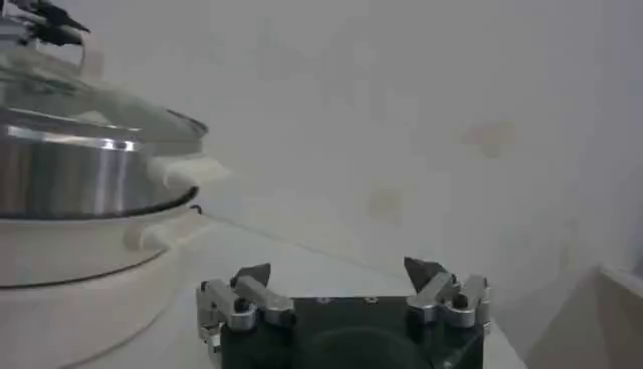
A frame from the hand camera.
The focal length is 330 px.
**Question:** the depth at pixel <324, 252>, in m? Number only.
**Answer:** 0.678

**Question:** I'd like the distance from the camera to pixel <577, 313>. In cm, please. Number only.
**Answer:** 64.1

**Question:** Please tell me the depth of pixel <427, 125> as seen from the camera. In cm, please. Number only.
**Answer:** 60.9

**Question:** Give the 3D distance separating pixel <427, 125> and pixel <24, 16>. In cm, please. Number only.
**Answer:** 55.5

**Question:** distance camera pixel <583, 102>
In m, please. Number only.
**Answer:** 0.570

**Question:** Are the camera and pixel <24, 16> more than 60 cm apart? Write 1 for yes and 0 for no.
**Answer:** 0

